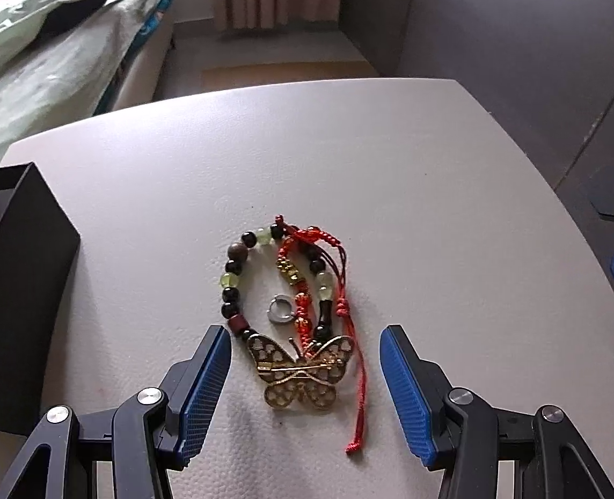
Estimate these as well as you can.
How far back from the lens is the surface at column 334, row 343, in millimetres? Leave out the unit. -> 125
How much distance separates the camera from the surface at column 428, row 349, in millimetres? Leave out the unit. -> 132
Range to the surface at column 462, row 485, in millimetres? Leave out the unit. -> 46
Distance between the surface at column 324, row 376 and the surface at column 464, row 58 please
In millimetres, please. Leave out the unit. -> 846
In this picture, how far from the camera is the surface at column 138, row 369, in millimetres? Leave out the unit. -> 120
